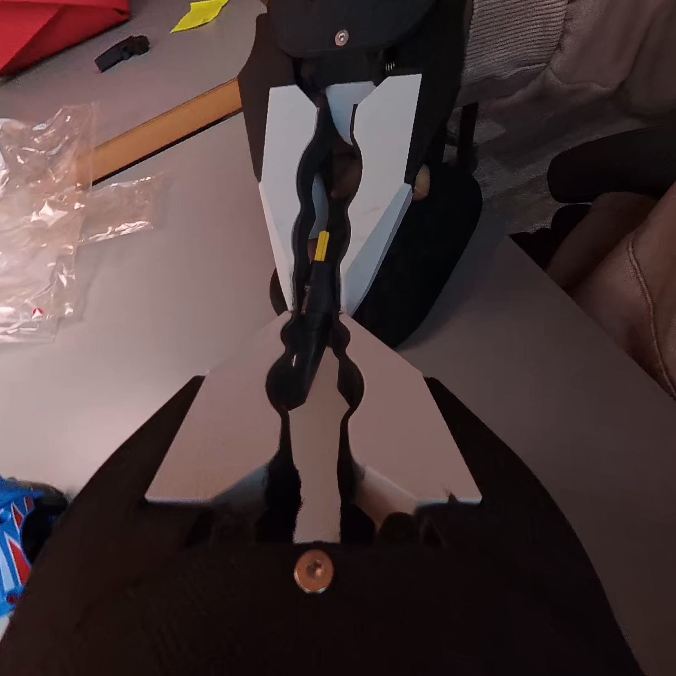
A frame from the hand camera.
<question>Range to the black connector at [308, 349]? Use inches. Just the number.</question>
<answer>5.7</answer>
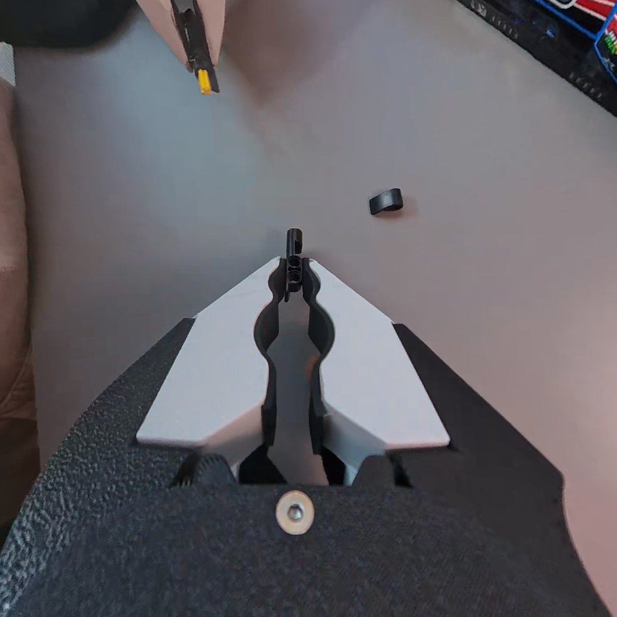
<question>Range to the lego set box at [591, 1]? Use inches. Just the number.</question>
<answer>4.4</answer>
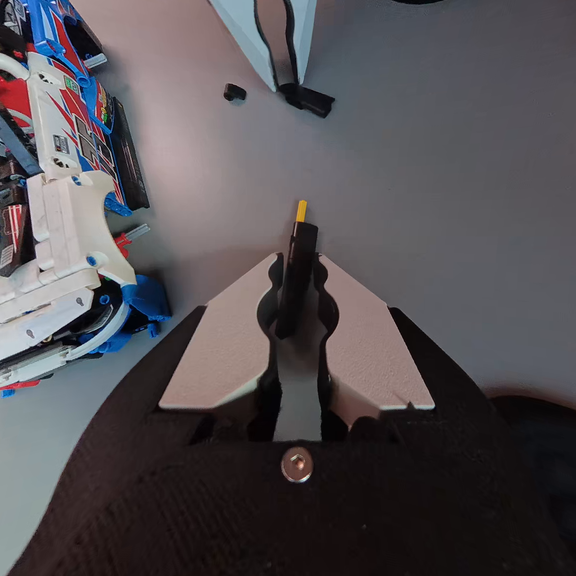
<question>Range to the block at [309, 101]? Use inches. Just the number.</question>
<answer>7.0</answer>
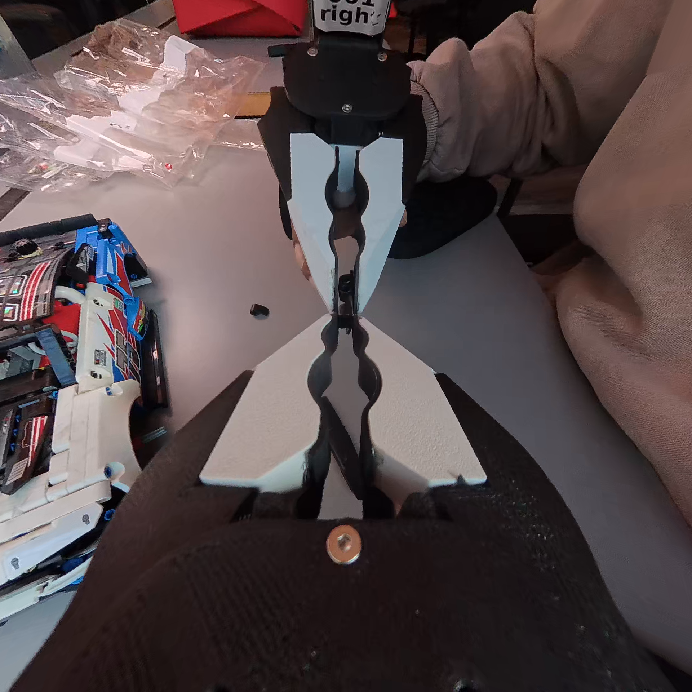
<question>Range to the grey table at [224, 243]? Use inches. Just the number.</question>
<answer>12.4</answer>
